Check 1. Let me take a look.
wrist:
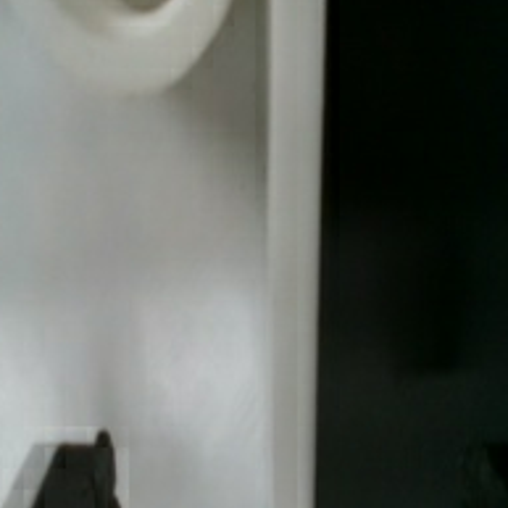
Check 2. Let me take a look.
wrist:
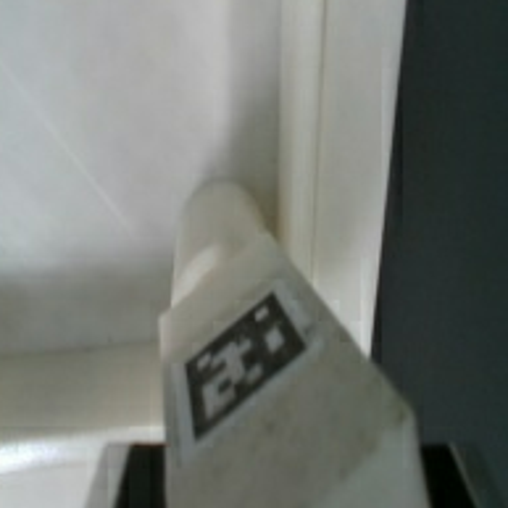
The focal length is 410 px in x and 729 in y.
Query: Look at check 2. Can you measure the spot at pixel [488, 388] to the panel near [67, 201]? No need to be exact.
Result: About 17 cm apart.
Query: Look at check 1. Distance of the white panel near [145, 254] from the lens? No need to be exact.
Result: Roughly 9 cm.
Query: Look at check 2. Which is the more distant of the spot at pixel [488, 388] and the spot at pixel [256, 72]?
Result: I think the spot at pixel [488, 388].
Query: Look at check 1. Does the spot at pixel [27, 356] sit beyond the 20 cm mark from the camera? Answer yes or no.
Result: no
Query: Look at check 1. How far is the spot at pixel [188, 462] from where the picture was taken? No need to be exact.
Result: Roughly 10 cm.
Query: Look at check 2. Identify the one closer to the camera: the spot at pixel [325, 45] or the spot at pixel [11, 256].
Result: That would be the spot at pixel [325, 45].
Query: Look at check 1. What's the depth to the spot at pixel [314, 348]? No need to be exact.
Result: About 10 cm from the camera.
